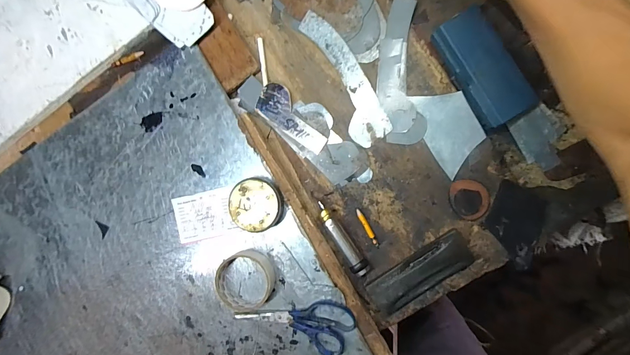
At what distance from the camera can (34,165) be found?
1.739 ft

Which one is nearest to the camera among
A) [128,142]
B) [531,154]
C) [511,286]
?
[531,154]

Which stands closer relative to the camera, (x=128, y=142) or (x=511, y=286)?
(x=128, y=142)

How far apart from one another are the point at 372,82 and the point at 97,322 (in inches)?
23.41

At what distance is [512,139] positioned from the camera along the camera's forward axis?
0.452m

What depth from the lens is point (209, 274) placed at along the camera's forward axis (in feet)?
1.593

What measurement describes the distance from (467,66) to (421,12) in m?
0.115

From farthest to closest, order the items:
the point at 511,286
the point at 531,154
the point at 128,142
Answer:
the point at 511,286
the point at 128,142
the point at 531,154

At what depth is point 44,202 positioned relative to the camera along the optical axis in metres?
0.530

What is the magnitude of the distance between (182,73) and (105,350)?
476mm

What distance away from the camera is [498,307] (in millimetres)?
1252

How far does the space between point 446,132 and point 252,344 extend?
428 millimetres

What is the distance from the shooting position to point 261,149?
18.27 inches

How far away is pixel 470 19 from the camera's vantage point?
410 mm

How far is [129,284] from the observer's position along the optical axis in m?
0.512

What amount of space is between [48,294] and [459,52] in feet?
2.476

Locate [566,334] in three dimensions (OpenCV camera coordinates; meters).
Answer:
(0.973, 0.605, 1.209)

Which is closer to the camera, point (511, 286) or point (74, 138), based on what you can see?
point (74, 138)

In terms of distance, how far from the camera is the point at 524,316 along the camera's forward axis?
1267 millimetres

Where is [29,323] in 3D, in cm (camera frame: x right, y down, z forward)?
(-49.8, 25.4, 54.5)

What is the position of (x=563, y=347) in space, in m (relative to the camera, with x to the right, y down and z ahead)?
(0.963, 0.657, 1.209)

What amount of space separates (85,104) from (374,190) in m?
0.491

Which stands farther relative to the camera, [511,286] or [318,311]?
[511,286]
